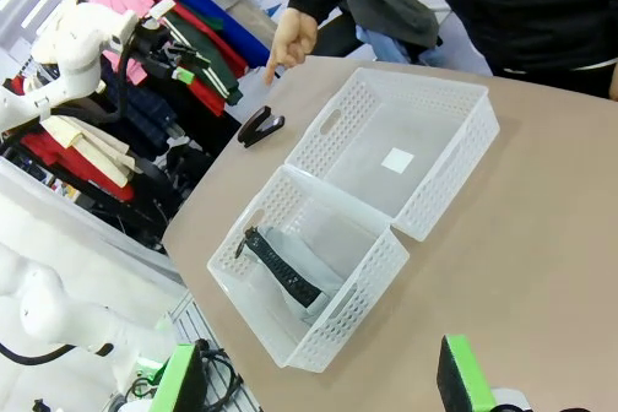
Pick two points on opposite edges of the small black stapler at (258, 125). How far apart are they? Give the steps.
Actual size ~ 10.3 cm
Endpoints: (237, 140), (274, 115)
Size in the image = sqrt((274 - 237)**2 + (140 - 115)**2) = 45 px
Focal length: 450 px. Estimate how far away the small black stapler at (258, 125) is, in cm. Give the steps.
Distance = focal length * actual size / size in the image = 450 * 10.3 / 45 = 103.0 cm
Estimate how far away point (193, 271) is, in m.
0.90
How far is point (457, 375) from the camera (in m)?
0.11
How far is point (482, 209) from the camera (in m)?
0.52
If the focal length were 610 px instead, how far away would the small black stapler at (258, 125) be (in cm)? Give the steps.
Distance = focal length * actual size / size in the image = 610 * 10.3 / 45 = 139.6 cm
